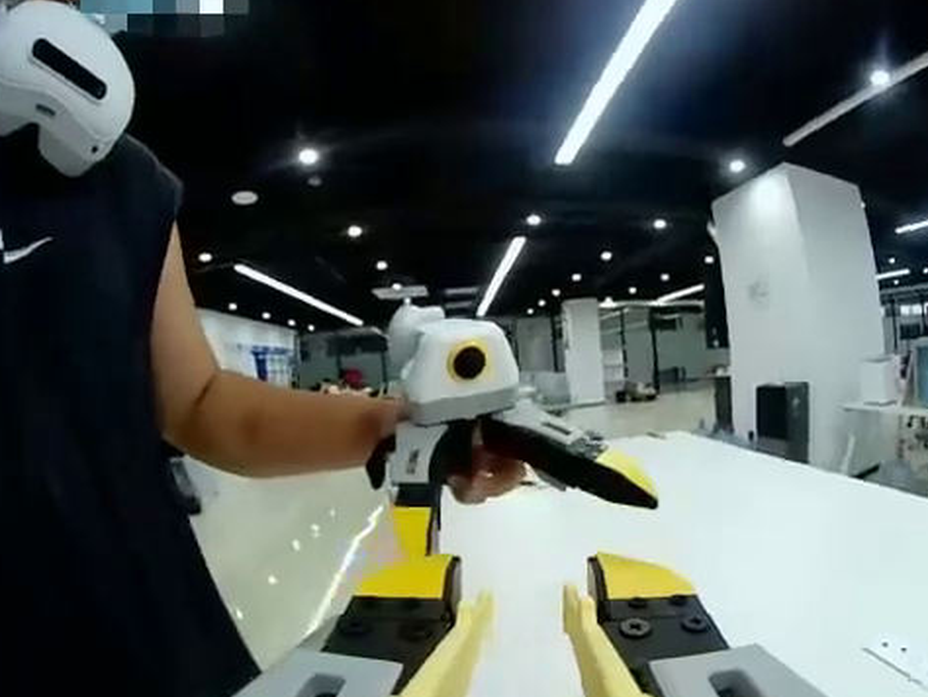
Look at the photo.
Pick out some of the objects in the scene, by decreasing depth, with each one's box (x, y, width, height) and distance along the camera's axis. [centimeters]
1. black computer tower: [713, 374, 21, 59], 358.1 cm
2. black computer tower: [756, 382, 53, 82], 247.8 cm

